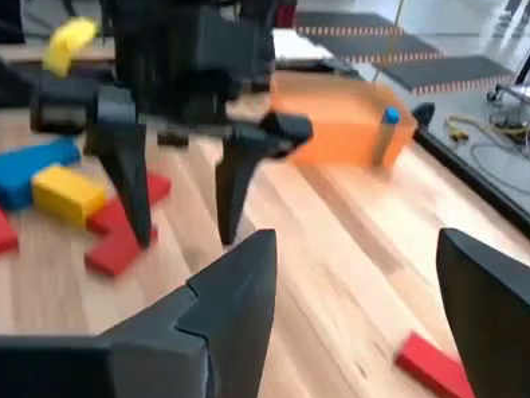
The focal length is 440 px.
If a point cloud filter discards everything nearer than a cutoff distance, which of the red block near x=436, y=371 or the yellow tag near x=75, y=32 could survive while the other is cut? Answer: the red block
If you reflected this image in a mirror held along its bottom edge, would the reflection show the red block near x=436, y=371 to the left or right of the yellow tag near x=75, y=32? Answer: right
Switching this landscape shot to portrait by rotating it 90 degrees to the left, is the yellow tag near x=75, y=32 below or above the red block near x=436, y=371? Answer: below
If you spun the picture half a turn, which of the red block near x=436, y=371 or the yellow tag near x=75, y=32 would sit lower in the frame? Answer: the yellow tag
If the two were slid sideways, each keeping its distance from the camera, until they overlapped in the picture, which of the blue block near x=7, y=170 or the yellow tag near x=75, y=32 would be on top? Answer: the yellow tag
